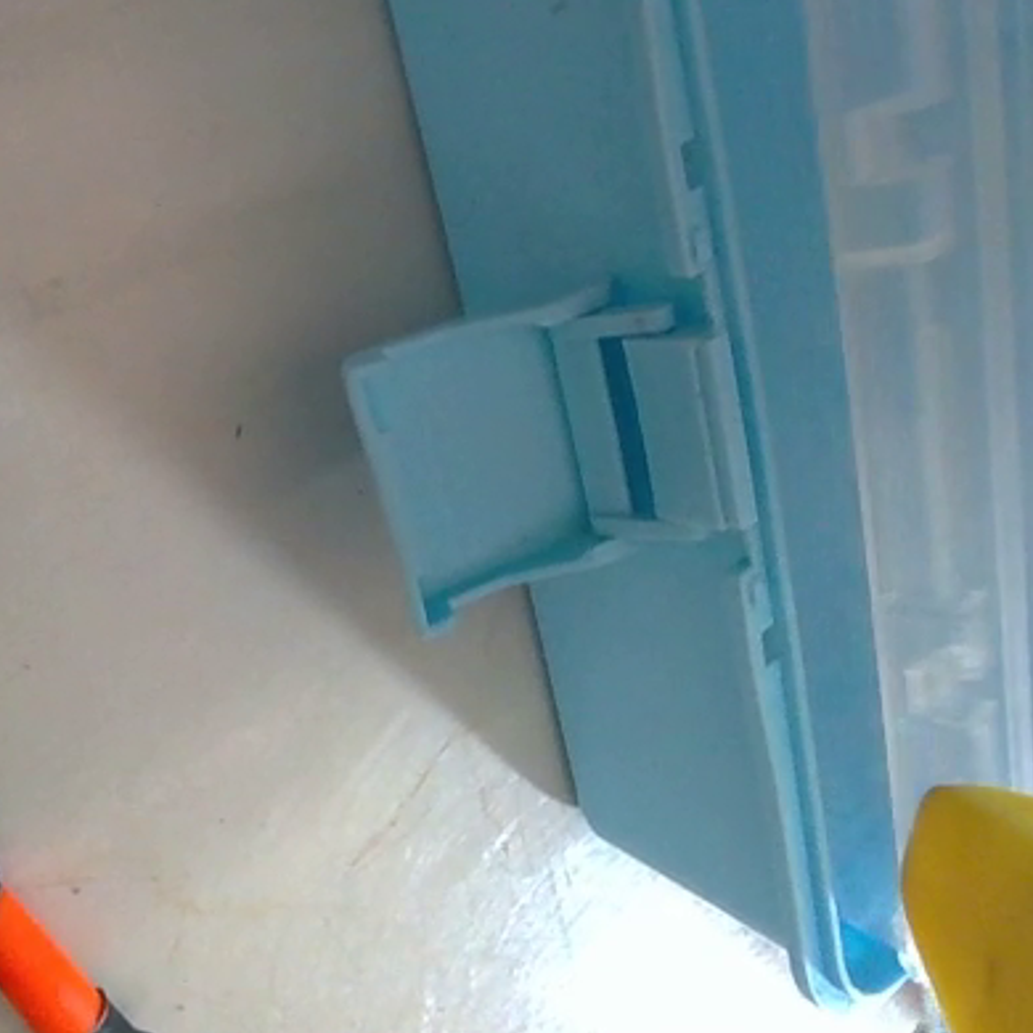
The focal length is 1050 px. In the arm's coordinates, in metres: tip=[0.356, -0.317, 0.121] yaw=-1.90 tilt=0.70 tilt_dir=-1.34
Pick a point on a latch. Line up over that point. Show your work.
Latch: pixel (536, 459)
Spot straight below the gripper: (37, 623)
Offset right in the picture ≈ 0.080 m
Offset up in the picture ≈ 0.024 m
Picture right, in the arm's axes = (cos(yaw), sin(yaw)) = (cos(-1.90), sin(-1.90)) = (-0.323, -0.946)
Picture up, in the arm's axes = (-sin(yaw), cos(yaw)) = (0.946, -0.323)
Move = offset right × picture right + offset up × picture up = 0.080 × (-0.323, -0.946) + 0.024 × (0.946, -0.323) = (-0.003, -0.083) m
Goal = tip + move = (0.356, -0.317) + (-0.003, -0.083) = (0.353, -0.400) m
Length of the move = √((-0.003)² + (-0.083)²) = 0.083 m
Lined up before moving (within 0.02 m)? 0.083 ≥ 0.02, so no
